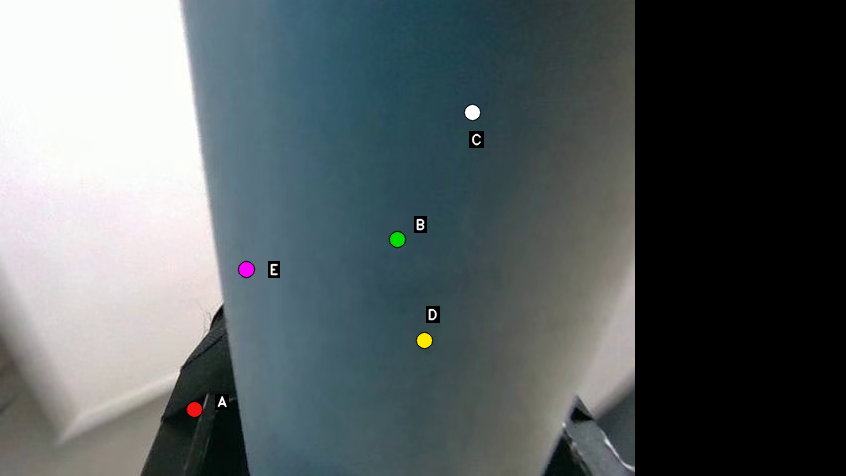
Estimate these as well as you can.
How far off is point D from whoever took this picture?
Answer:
2.0 inches
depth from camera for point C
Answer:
1.7 inches
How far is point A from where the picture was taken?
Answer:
2.6 inches
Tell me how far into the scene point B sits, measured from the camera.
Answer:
1.8 inches
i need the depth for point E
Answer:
2.2 inches
